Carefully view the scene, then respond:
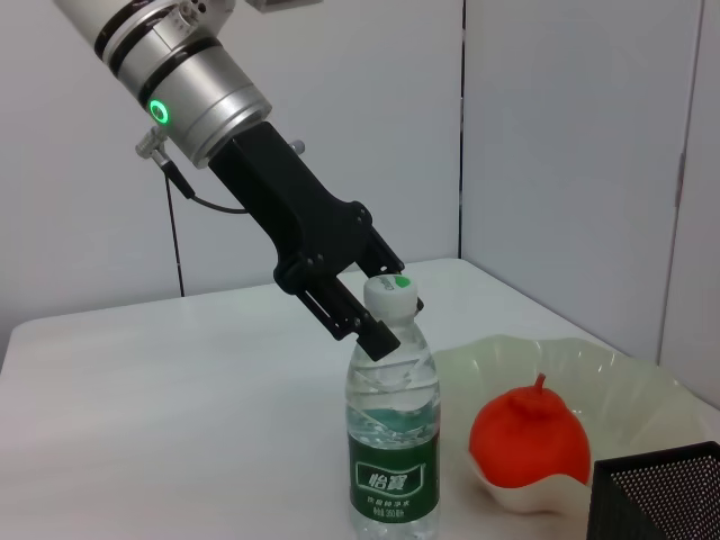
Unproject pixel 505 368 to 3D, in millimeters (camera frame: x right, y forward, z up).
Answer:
(121, 599, -85)

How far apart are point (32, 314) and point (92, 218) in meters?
0.14

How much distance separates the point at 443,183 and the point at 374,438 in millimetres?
610

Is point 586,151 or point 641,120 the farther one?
point 586,151

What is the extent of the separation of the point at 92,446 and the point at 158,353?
0.17 metres

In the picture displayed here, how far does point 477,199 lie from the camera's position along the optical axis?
94.0cm

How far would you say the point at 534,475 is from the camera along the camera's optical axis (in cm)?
45.5

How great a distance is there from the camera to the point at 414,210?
0.97m

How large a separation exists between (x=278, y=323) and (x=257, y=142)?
1.483ft

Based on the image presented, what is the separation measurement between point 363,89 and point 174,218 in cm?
29.3

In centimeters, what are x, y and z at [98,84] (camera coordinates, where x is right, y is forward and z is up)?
(-30.7, 78.4, 21.3)

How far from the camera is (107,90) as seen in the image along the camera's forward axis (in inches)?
31.08

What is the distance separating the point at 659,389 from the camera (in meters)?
0.53

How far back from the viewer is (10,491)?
51.4 cm

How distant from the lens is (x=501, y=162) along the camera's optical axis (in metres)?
0.87

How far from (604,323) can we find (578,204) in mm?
130

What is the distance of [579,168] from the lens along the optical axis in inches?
28.42

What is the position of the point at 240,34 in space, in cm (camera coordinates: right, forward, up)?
(-15.2, 81.6, 28.3)

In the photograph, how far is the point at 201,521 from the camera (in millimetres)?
477

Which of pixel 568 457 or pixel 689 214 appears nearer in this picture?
pixel 568 457

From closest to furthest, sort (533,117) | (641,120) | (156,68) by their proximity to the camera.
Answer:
(156,68) < (641,120) < (533,117)

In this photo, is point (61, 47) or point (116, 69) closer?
point (116, 69)

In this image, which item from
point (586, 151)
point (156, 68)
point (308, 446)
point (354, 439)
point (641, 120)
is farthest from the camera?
point (586, 151)
